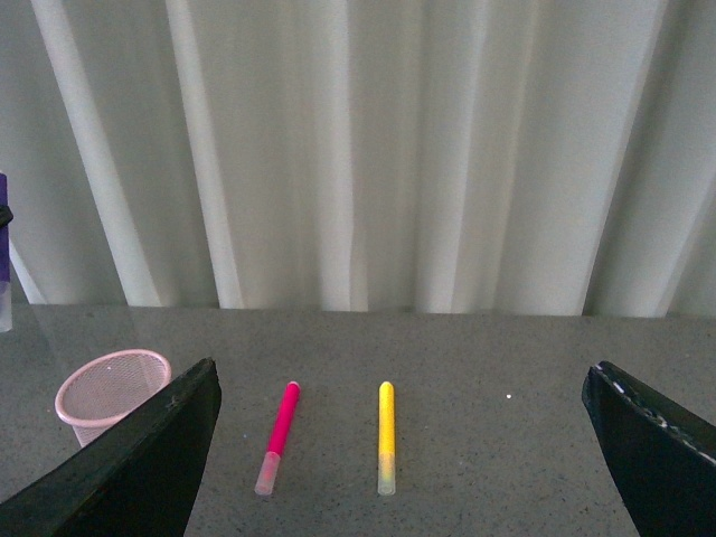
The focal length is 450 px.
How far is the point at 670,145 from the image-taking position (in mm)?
529

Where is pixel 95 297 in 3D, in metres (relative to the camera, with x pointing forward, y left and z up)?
(0.716, 0.425, -0.037)

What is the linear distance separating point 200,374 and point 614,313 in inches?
27.85

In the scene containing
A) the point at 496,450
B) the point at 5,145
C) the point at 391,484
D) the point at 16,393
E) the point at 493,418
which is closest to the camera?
the point at 391,484

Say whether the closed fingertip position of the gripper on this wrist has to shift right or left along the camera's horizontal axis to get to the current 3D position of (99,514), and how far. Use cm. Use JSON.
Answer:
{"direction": "left", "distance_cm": 4.4}

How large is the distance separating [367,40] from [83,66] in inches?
12.54

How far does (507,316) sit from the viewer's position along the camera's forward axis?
64.4 cm

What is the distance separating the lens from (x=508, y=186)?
0.59 m

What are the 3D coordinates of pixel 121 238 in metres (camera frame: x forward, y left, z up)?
(0.609, 0.326, 0.048)

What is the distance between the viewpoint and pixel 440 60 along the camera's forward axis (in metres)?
0.51

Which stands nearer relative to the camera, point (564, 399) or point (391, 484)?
point (391, 484)

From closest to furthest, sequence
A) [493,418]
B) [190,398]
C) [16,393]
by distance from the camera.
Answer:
[190,398] → [493,418] → [16,393]

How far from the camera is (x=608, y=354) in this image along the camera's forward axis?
0.56m

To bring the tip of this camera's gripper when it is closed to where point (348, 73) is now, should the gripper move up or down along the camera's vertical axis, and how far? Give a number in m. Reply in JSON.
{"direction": "up", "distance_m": 0.244}

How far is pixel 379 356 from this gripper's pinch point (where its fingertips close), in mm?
473

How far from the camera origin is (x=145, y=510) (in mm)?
73

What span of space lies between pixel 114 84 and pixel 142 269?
0.24 meters

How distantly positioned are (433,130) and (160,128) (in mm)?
354

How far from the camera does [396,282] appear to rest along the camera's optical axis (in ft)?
2.25

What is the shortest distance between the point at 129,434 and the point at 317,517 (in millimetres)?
354

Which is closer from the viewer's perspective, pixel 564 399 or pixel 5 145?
pixel 564 399

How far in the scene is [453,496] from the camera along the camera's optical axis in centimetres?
39.3

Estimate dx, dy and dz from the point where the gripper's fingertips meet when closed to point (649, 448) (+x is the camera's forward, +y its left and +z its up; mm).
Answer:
(-21, -44, -9)

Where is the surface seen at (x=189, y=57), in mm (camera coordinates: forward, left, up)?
(476, 182, 233)

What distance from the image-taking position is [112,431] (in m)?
0.07

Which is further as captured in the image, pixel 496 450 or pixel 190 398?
pixel 496 450

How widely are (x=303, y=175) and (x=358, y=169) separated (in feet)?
0.29
